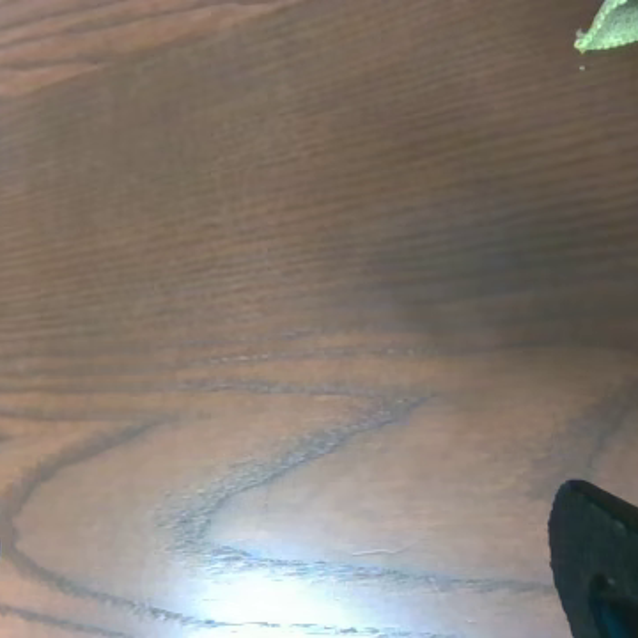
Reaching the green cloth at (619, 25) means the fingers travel 125 mm right, 81 mm up and 155 mm forward.
